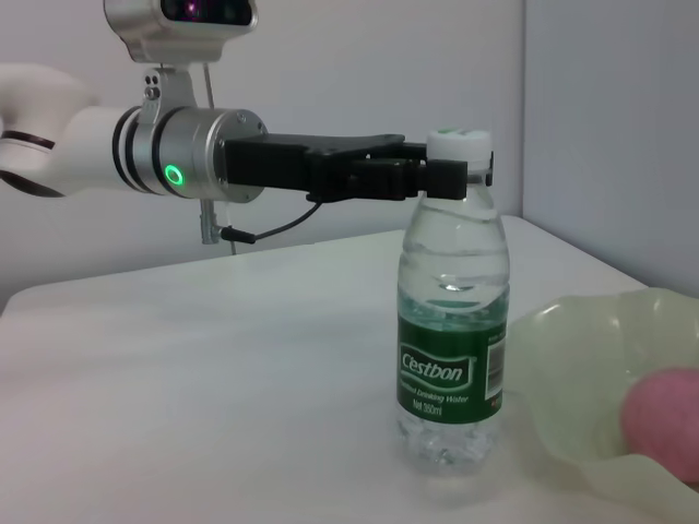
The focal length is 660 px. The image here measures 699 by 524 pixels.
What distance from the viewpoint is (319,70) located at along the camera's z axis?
0.738 meters

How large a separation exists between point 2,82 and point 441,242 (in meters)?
0.291

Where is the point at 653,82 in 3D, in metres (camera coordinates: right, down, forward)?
(0.264, -0.162, 0.594)

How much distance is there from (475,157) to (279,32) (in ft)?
1.523

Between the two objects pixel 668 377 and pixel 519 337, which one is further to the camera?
pixel 519 337

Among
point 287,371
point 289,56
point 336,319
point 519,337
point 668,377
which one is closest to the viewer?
point 668,377

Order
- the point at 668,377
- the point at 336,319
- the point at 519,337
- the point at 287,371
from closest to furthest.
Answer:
1. the point at 668,377
2. the point at 519,337
3. the point at 287,371
4. the point at 336,319

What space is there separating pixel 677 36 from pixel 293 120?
0.393 metres

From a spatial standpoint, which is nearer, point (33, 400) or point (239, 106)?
point (33, 400)

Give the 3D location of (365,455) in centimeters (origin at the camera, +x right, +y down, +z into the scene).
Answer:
(0.5, 12.0, 41.6)

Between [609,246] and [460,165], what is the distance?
0.434 metres

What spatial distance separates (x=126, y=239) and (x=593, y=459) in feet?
1.824

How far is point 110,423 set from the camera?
0.467 meters

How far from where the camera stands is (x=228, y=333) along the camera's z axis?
584 mm

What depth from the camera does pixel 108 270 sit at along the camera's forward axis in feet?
2.489

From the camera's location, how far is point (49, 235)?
728mm

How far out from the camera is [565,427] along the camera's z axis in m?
0.420

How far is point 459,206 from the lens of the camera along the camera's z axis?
1.077ft

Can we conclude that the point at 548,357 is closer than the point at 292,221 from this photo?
Yes

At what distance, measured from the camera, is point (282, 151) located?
0.347 meters

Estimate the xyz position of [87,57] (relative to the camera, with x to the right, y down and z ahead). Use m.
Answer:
(-0.274, -0.211, 0.680)

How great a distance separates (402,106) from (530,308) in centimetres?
30.5

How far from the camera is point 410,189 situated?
32.9 centimetres
